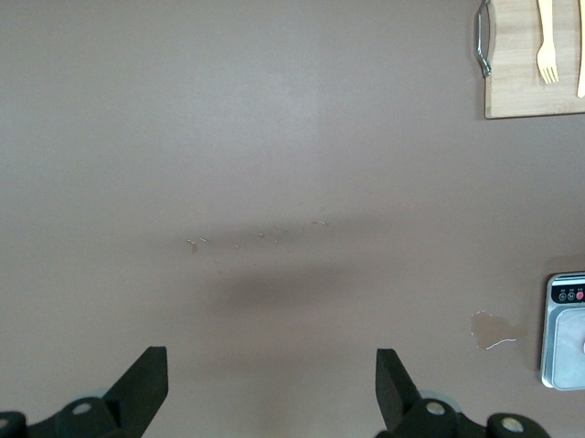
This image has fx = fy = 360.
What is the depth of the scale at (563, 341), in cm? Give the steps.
True size ≈ 19.8 cm
Edge pixels: (563, 274), (563, 390)
Size in the image = 390 - 274 = 116 px
Distance = focal length * true size / size in the image = 360 * 19.8 / 116 = 61.4 cm
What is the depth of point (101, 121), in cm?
50.5
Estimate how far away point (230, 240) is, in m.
0.55
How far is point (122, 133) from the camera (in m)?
0.51
